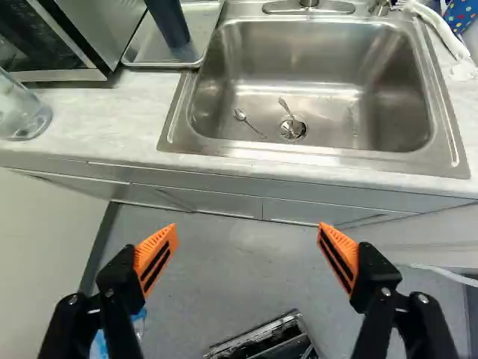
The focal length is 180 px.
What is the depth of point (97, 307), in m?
0.101
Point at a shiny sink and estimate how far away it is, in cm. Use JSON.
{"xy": [328, 67], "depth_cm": 59.5}
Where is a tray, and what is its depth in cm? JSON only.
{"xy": [205, 22], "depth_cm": 51.9}
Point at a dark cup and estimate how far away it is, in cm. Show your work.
Position in the image: (169, 21)
Edges: (157, 26), (183, 13)
Size in the image = √((183 - 157)² + (26 - 13)²) = 29 px
Real size ≈ 7.2 cm
Distance = focal length · real size / size in the image = 180 · 7.2 / 29 = 44.7 cm
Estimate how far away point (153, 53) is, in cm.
48.8
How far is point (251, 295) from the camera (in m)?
1.066
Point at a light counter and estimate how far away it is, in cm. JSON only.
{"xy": [96, 112], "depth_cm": 45.8}
